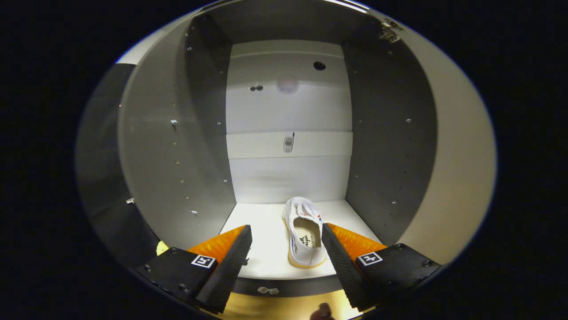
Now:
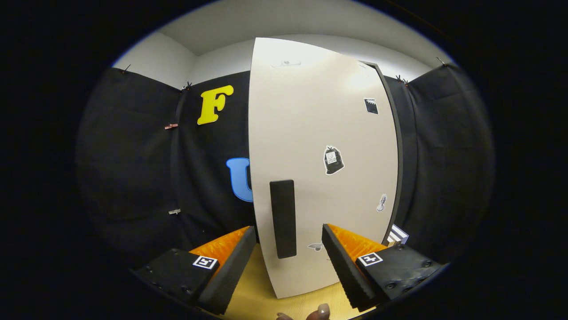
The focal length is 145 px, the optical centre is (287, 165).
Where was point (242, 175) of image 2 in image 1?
hidden
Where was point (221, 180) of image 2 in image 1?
hidden
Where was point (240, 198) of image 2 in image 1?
hidden
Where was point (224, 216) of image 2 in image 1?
hidden
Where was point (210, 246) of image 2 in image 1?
on the gripper
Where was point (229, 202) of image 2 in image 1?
hidden
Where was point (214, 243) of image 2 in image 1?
on the gripper
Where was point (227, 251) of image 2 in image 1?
on the gripper
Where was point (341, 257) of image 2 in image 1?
on the gripper
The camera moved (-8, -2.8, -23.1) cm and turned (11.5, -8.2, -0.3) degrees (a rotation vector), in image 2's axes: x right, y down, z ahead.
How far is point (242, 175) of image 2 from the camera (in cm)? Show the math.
Same point in image 1: hidden, so can't triangulate
Depth ≈ 79.5 cm
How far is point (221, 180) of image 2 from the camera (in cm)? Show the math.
Same point in image 1: hidden, so can't triangulate
Depth ≈ 80.6 cm
